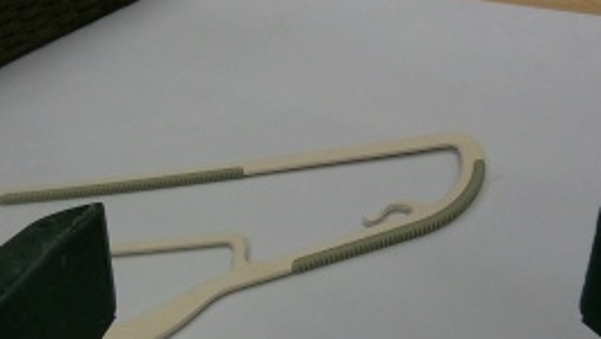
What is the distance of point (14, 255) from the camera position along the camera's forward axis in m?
0.071

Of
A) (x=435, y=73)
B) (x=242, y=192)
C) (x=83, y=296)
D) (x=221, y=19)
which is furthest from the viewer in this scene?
(x=221, y=19)

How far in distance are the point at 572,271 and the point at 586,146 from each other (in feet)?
0.305

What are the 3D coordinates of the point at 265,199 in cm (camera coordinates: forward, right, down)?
(26.9, -1.9, 1.6)

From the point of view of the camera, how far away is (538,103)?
0.307 m

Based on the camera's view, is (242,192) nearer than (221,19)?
Yes

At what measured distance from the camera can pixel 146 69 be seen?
40.9 cm

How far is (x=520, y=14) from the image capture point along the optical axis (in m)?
0.402

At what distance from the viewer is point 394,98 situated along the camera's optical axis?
0.330 m

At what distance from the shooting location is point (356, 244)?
23.0 cm

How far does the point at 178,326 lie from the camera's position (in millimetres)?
210

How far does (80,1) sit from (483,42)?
14.72 inches

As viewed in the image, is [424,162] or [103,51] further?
[103,51]

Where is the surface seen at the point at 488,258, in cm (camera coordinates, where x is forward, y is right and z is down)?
(22.0, 8.4, 4.0)

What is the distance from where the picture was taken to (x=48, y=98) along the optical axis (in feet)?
1.275

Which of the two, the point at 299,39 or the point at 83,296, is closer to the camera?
the point at 83,296

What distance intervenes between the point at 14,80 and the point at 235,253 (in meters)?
0.303

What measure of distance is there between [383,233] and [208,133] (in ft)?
0.476

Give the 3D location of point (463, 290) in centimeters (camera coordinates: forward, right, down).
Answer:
(20.9, 7.0, 5.2)

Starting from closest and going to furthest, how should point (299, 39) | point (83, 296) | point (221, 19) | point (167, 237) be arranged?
1. point (83, 296)
2. point (167, 237)
3. point (299, 39)
4. point (221, 19)

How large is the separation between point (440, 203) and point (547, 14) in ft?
0.788

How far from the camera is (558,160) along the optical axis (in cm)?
26.5

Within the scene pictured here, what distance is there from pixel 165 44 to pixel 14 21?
0.133 metres
